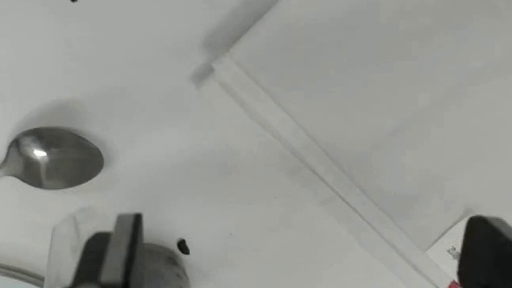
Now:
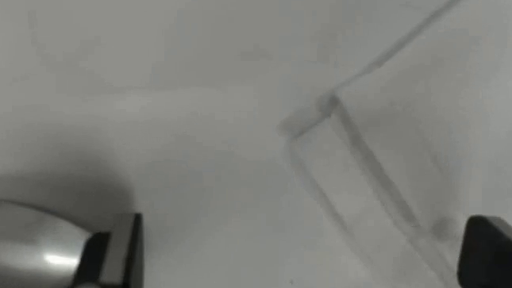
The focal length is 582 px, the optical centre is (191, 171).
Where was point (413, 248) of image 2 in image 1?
[278, 132]
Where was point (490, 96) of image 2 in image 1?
[303, 54]
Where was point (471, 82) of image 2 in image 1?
[291, 49]
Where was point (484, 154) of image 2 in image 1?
[306, 83]
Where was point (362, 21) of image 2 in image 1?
[231, 26]
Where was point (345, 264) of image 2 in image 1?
[243, 142]
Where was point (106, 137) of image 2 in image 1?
[115, 91]
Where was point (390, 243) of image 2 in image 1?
[264, 131]
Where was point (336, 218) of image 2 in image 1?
[234, 120]
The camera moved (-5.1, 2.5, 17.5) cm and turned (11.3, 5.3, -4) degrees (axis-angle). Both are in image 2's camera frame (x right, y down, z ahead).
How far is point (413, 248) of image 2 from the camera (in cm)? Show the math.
Same point in image 1: (278, 132)
Lens distortion: small
With the camera's turn undone = (278, 132) rotated by (-11.3, -5.3, 4) degrees = (222, 251)
Parallax in x = 222 - 413 = -191 px
Pixels from centre = 222 - 191 = 31 px
Depth = (focal length * move right - pixels from centre * move ahead) / parallax = (582 * (-5.1) - 31 * 17.5) / (-191) = (-2968.2 - 542.5) / (-191) = -3510.7 / (-191) = 18.4 cm
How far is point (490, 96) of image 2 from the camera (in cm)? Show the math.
Same point in image 1: (303, 54)
Lens distortion: small
With the camera's turn undone = (303, 54) rotated by (-11.3, -5.3, 4) degrees = (250, 177)
Parallax in x = 250 - 490 = -240 px
Pixels from centre = 250 - 191 = 59 px
Depth = (focal length * move right - pixels from centre * move ahead) / parallax = (582 * (-5.1) - 59 * 17.5) / (-240) = (-2968.2 - 1032.5) / (-240) = -4000.7 / (-240) = 16.7 cm
